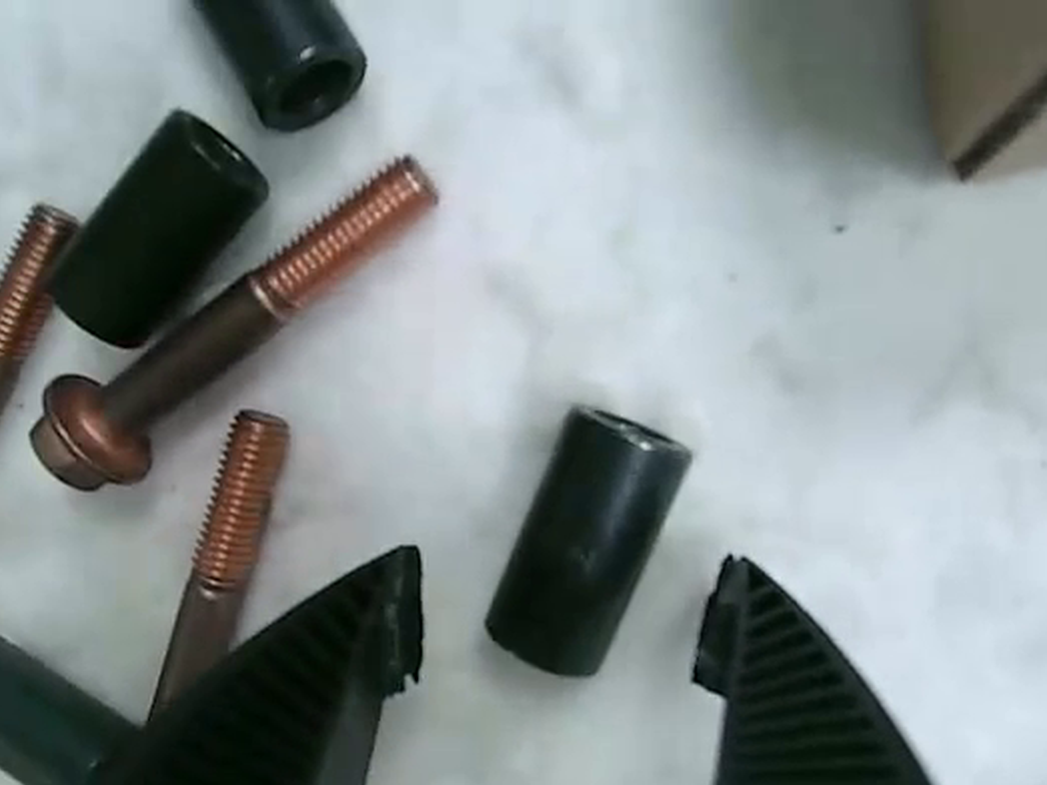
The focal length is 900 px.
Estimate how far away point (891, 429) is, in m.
0.115
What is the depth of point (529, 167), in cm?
12.7
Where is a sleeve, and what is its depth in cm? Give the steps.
Position in the image: (159, 225)
Edge pixels: (83, 330), (229, 141)
Apparent size = √((229 - 83)² + (330 - 141)²) = 239 px
Physical size ≈ 3.5 cm
Depth = focal length · physical size / apparent size = 900 · 3.5 / 239 = 13.2 cm
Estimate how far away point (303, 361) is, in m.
0.141
